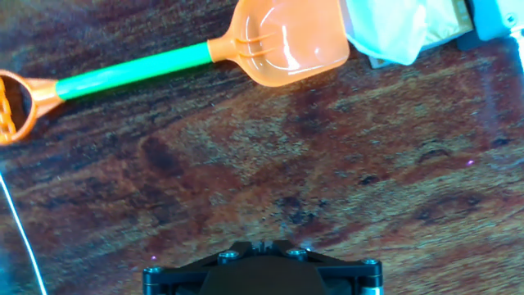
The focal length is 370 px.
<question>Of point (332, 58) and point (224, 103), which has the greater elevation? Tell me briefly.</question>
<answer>Point (332, 58) is higher.</answer>
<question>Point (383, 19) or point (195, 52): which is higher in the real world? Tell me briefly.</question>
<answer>Point (383, 19) is higher.</answer>
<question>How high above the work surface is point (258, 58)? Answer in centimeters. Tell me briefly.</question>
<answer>Its height is 1.6 centimeters.</answer>
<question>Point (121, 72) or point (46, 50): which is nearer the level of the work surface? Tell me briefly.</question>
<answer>It's point (46, 50).</answer>
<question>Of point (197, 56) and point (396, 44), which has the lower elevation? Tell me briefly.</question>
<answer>It's point (197, 56).</answer>
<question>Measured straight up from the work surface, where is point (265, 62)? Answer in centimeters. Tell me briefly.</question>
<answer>Its height is 1.7 centimeters.</answer>
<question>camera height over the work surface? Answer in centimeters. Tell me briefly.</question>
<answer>It's 41.2 centimeters up.</answer>
